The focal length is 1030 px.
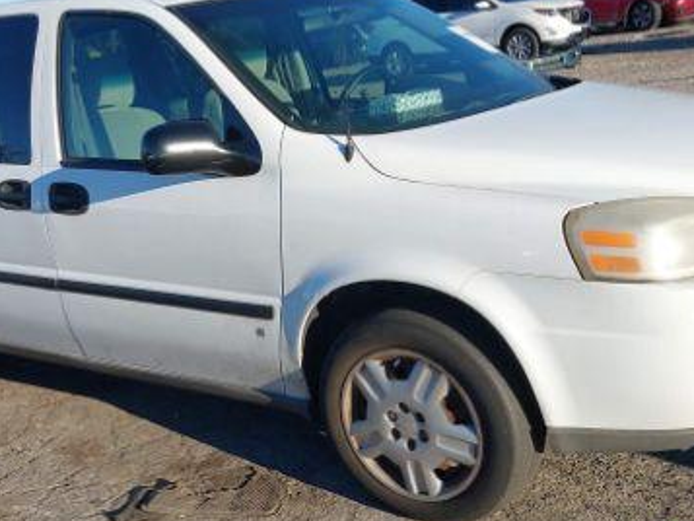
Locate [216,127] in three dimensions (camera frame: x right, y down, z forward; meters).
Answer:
(-0.47, -0.48, 3.72)

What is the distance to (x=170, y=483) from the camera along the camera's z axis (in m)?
4.08

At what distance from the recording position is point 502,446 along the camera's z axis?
328 cm

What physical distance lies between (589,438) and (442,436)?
19.0 inches

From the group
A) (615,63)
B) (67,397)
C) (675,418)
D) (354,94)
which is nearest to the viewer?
(675,418)

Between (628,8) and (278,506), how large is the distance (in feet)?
70.8

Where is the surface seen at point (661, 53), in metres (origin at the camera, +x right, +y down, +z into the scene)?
(5.32, -3.49, 18.16)

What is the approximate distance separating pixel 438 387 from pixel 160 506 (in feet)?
4.13

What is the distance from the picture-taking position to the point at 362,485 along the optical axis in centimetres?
368

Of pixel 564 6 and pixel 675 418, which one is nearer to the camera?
pixel 675 418

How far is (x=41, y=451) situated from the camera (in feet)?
14.9

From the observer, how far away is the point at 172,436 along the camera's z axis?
452cm

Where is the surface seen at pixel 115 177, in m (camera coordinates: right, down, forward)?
(-0.89, -0.32, 3.93)

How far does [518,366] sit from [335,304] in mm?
669

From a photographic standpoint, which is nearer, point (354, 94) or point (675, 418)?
point (675, 418)

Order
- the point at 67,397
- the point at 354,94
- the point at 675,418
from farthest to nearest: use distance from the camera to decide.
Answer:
the point at 67,397 → the point at 354,94 → the point at 675,418

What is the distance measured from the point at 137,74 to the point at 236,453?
5.25 ft

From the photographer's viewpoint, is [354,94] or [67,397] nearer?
[354,94]

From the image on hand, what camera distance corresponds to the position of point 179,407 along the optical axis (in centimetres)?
484

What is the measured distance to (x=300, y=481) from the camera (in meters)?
3.97

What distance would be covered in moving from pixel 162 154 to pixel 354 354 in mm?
935

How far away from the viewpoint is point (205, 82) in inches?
149

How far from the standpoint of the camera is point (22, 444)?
4.64m
